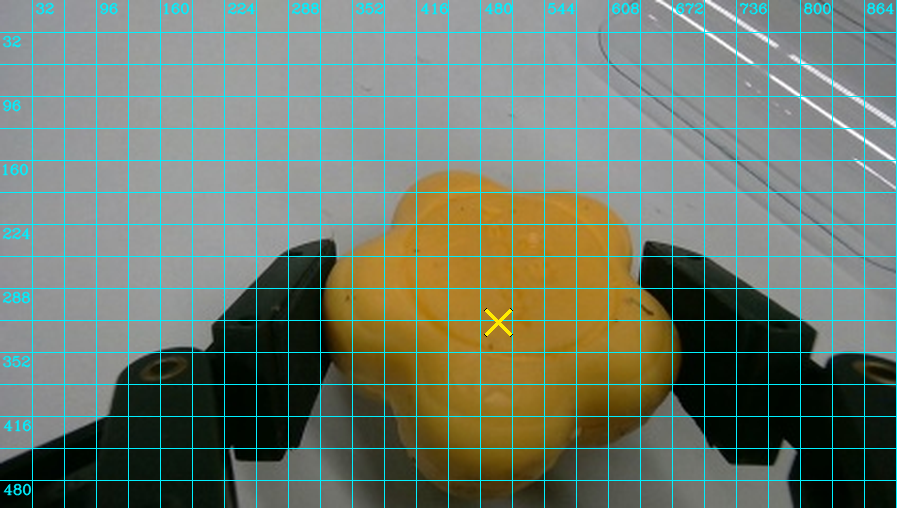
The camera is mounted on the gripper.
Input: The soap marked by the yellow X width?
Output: 5.3 cm.
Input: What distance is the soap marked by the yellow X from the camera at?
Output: 7.0 cm.
